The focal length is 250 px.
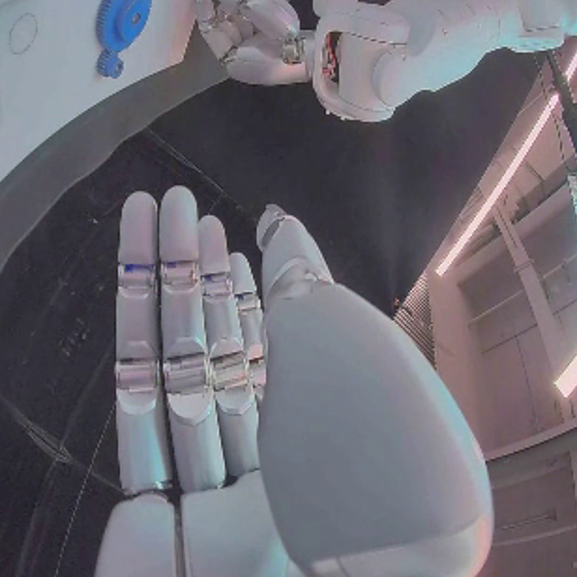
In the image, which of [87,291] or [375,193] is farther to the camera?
[375,193]

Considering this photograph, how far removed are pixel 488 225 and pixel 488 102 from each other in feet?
6.942

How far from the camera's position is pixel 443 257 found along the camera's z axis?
7.515ft

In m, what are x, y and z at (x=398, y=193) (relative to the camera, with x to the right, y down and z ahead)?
(0.495, -0.355, 1.064)

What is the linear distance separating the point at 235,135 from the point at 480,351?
2883 mm

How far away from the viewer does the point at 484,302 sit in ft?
7.689

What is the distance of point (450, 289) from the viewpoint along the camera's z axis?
238.5cm

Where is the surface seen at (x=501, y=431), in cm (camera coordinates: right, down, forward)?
(200.2, 106.6, 169.5)

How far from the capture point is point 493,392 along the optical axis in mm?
1942

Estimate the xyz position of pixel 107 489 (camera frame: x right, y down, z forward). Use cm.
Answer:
(-47.8, 39.9, 47.6)

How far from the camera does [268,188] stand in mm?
1017

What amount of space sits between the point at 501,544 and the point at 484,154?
2037 millimetres

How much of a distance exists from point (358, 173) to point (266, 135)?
1.314 ft

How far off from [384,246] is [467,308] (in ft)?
6.998

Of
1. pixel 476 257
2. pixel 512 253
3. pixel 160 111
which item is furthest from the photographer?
pixel 476 257

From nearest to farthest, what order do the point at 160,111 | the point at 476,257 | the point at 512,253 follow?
1. the point at 160,111
2. the point at 512,253
3. the point at 476,257

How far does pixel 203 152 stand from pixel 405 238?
0.978 meters

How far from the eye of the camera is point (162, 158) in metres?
0.887

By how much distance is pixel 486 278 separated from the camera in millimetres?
2421

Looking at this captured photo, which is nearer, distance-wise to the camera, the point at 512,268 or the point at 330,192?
the point at 330,192

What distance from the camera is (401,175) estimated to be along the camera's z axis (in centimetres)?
102.6

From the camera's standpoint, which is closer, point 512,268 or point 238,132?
point 238,132

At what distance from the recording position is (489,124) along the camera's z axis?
35.91 inches
